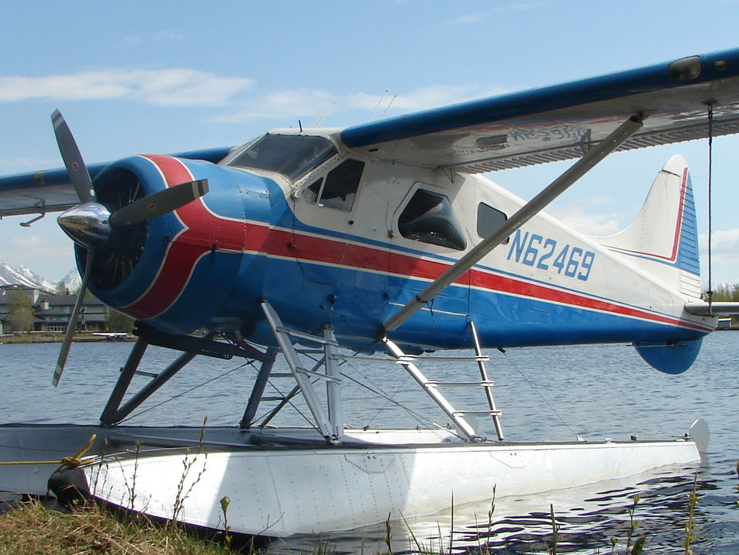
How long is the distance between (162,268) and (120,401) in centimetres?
251

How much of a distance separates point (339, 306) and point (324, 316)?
175 millimetres

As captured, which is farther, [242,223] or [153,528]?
[242,223]

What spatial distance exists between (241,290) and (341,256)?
109 cm

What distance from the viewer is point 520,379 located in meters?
28.6

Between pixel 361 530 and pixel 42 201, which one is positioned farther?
pixel 42 201

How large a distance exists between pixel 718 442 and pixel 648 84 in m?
8.09

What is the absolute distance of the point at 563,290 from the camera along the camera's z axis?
9.67 m

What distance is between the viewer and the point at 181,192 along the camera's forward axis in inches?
240

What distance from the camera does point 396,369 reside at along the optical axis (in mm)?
35287

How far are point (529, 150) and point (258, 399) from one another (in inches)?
155

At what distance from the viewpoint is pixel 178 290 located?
6745 mm

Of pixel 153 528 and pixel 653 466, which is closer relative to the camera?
pixel 153 528

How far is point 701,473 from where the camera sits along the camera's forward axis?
9.85 meters

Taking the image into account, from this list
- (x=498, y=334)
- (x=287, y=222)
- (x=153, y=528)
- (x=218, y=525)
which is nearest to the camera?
(x=153, y=528)

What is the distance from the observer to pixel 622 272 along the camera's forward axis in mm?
10277

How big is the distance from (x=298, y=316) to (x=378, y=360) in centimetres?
94

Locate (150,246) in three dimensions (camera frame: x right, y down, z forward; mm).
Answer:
(-1650, -236, 6520)

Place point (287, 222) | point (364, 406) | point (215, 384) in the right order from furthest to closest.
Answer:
point (215, 384), point (364, 406), point (287, 222)

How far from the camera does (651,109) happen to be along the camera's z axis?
7012 millimetres

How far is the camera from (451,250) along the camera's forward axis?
8.61 metres

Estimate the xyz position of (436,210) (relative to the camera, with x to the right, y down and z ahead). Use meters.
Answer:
(0.66, -0.66, 8.50)

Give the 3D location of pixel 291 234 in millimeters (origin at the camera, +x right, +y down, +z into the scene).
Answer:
(-667, -371, 7345)
